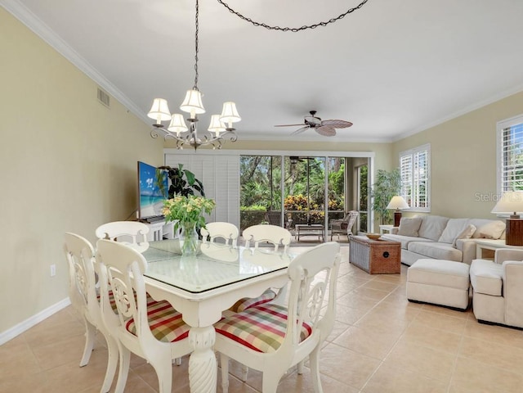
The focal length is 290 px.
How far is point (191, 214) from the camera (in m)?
2.043
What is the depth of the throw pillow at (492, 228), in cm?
394.9
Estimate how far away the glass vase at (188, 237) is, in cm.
210.7
